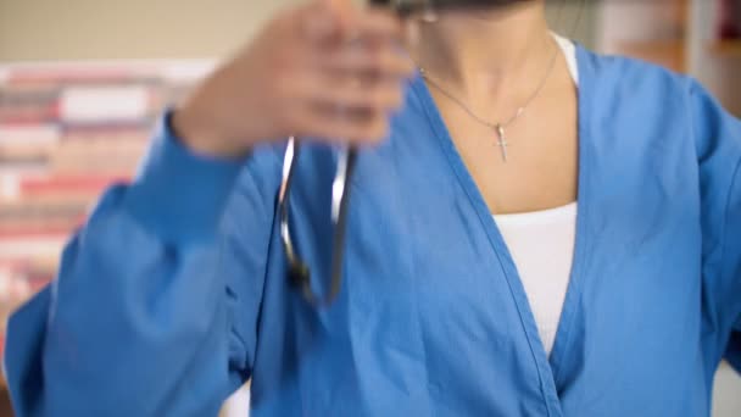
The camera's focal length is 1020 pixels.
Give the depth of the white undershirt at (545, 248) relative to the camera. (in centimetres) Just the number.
93.9
